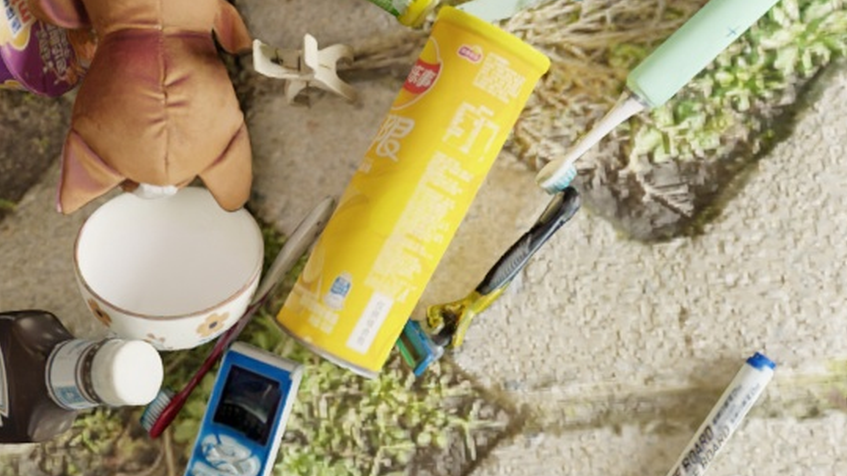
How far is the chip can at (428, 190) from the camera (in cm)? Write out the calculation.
Edge pixels: (501, 27), (320, 354)
Real span across the view ≈ 21.9 cm
Span in the image = √((501 - 320)² + (354 - 27)²) = 374 px
Focal length ≈ 1440 px
Distance = focal length × real span / span in the image = 1440 × 21.9 / 374 = 84.3 cm
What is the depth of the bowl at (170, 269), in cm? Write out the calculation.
Edge pixels: (75, 263), (264, 263)
Real span across the view ≈ 11.4 cm
Span in the image = 264 - 75 = 189 px
Distance = focal length × real span / span in the image = 1440 × 11.4 / 189 = 86.9 cm
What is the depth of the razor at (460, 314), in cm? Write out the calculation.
Edge pixels: (402, 360), (580, 205)
Real span across the view ≈ 13.8 cm
Span in the image = √((580 - 402)² + (360 - 205)²) = 236 px
Distance = focal length × real span / span in the image = 1440 × 13.8 / 236 = 84.2 cm
